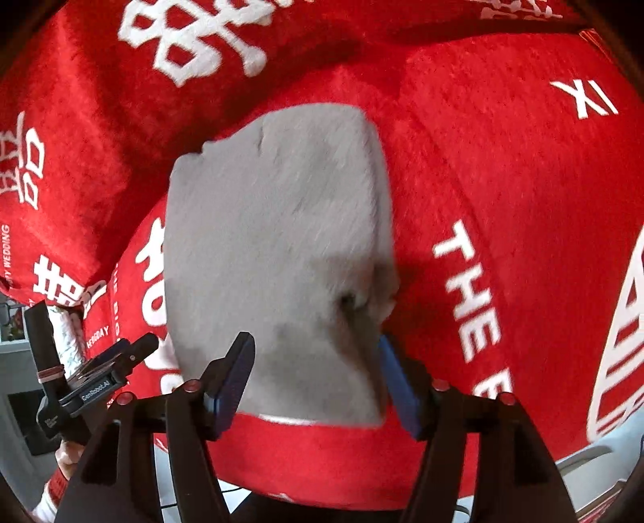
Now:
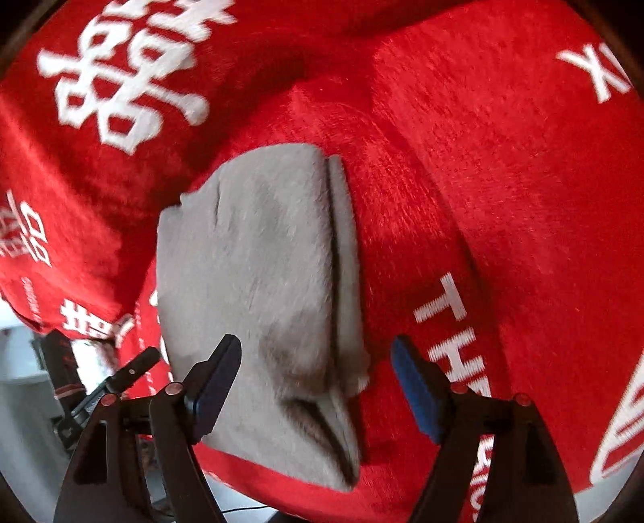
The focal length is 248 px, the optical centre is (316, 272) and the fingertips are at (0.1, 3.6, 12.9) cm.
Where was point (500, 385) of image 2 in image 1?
[505, 317]
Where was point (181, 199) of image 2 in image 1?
[204, 147]
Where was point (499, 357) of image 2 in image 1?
[503, 292]
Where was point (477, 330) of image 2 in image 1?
[484, 268]
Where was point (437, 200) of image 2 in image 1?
[449, 169]
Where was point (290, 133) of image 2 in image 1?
[332, 100]
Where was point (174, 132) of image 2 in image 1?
[227, 76]
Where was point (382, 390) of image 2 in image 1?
[406, 318]
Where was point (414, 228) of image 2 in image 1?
[432, 185]
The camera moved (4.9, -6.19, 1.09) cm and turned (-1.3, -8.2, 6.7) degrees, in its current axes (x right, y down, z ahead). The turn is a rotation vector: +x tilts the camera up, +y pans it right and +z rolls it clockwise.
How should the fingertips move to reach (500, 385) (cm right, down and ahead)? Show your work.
In image 1: (505, 317)
Lens distortion: too large to triangulate
Depth: about 11.8 cm
Right of the camera: about 12.2 cm
Down from the camera: about 7.5 cm
From the fingertips = (right, down, depth) - fingertips = (12.2, 7.5, 11.8) - (0.1, 3.6, 12.9) = (12.1, 3.9, -1.1) cm
Would the fingertips close on that exact spot? no
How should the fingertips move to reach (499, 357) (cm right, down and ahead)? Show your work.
In image 1: (503, 292)
Lens distortion: too large to triangulate
Depth: about 12.3 cm
Right of the camera: about 12.1 cm
Down from the camera: about 5.6 cm
From the fingertips = (right, down, depth) - fingertips = (12.1, 5.6, 12.3) - (0.1, 3.6, 12.9) = (12.0, 2.0, -0.6) cm
Would the fingertips close on that exact spot? no
